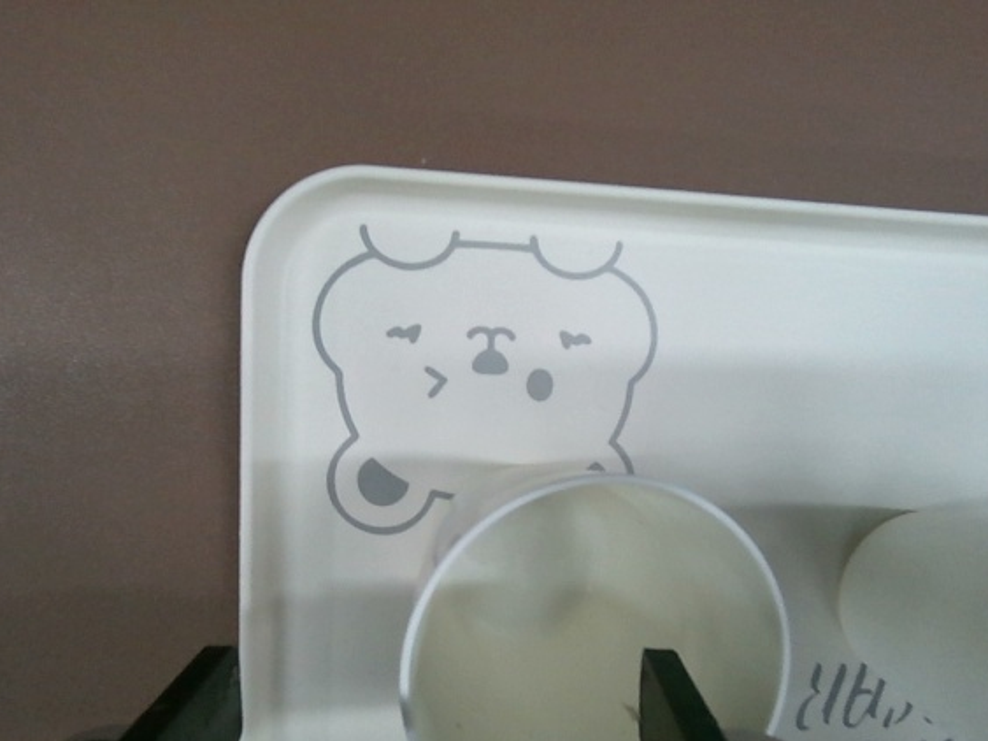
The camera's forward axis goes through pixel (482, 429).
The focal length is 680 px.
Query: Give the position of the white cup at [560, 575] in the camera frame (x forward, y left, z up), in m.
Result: (0.206, -0.024, -0.044)
